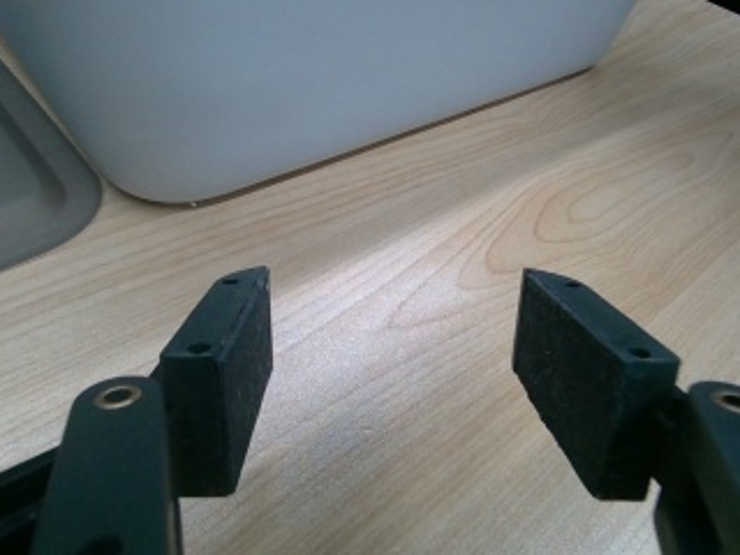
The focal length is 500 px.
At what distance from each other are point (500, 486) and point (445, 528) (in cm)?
1.8

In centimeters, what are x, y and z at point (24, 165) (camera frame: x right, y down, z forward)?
(-11.5, -3.7, 16.0)

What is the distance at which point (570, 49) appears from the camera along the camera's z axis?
10.27 inches

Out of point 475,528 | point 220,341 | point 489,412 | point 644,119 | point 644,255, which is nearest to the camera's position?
point 220,341

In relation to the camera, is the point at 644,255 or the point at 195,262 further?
the point at 644,255

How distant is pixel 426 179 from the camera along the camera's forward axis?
0.20 meters

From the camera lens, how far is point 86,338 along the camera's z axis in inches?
5.04

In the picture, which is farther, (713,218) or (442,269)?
(713,218)

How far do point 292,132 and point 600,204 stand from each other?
0.13 m

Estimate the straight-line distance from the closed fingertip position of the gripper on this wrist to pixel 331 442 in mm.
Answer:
37

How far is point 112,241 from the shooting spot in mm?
150

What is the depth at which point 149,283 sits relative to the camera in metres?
0.14

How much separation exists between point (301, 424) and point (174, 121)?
9.0 centimetres

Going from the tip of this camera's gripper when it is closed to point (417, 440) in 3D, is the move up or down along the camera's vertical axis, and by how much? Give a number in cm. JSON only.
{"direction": "down", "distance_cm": 3.4}

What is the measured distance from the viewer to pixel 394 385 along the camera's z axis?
0.451 feet

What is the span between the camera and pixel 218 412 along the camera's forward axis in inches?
2.74

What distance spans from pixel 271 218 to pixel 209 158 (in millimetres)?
29

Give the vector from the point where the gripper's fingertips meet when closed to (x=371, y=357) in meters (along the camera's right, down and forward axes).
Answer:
(-0.004, 0.015, 0.028)

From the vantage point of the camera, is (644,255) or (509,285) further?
(644,255)

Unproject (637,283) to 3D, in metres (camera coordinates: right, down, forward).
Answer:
(0.096, 0.002, 0.185)

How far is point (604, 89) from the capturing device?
0.29 m

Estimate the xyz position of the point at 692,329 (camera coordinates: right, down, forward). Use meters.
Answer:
(0.109, 0.018, 0.175)

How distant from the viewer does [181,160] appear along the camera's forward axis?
149 millimetres

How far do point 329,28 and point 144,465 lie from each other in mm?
134

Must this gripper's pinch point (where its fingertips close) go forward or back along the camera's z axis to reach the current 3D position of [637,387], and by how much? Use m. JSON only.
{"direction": "back", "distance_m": 0.046}

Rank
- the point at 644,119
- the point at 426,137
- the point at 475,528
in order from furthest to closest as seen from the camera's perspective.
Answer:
the point at 644,119 → the point at 426,137 → the point at 475,528
